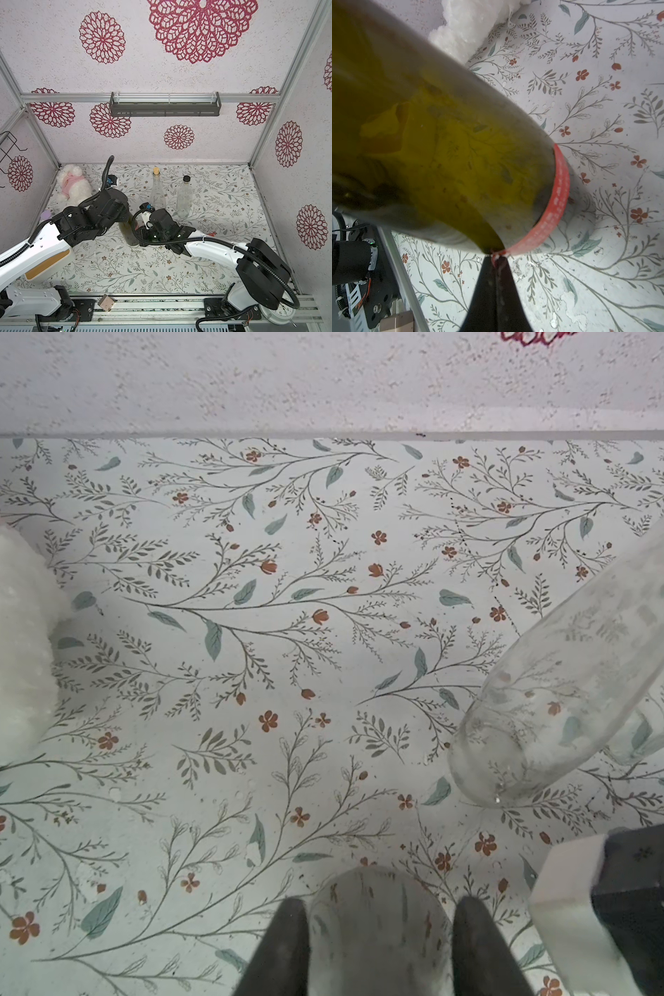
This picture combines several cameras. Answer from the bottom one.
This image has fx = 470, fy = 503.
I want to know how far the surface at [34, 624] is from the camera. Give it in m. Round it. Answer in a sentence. From the lens, the surface at [34, 624] is about 0.34 m away.
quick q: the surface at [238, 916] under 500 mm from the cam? Yes
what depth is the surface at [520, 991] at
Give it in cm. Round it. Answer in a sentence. The distance from the camera to the surface at [520, 991] is 7 cm.
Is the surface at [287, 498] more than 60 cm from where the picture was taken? No
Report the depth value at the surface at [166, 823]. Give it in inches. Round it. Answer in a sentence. The surface at [166, 823] sits 15 in from the camera.
